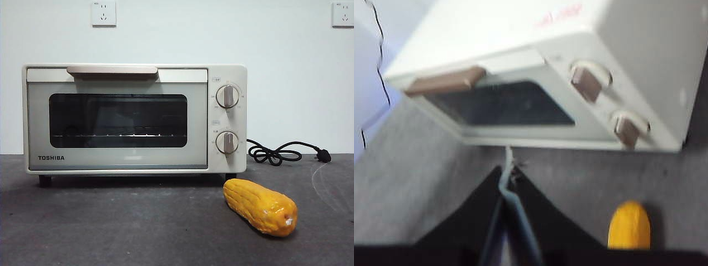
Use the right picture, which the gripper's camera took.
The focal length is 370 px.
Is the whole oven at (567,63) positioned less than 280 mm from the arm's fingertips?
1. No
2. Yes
2. Yes
